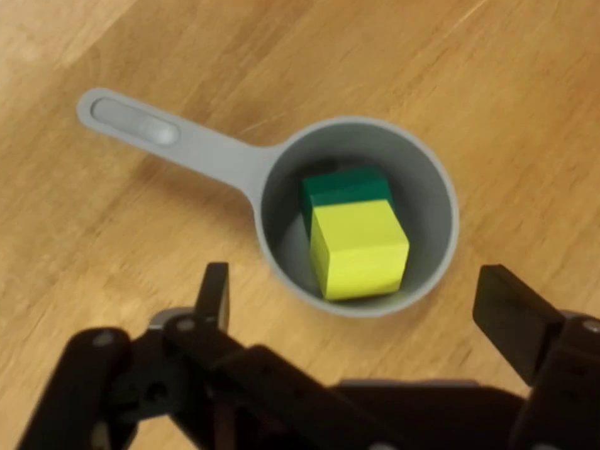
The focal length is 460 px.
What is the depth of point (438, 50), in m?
0.267
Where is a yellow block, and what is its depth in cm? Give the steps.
Pixel: (360, 241)
Opposite edges: (354, 202), (364, 295)
Size in pixels = √((364 - 354)² + (295 - 202)²) = 94 px
Actual size ≈ 4.1 cm
Depth = focal length · actual size / size in pixels = 460 · 4.1 / 94 = 20.1 cm
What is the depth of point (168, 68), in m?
0.258
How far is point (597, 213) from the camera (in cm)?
26.0
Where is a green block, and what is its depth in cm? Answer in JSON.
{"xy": [356, 184], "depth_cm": 21.5}
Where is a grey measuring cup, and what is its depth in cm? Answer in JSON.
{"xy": [343, 142], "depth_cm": 21.1}
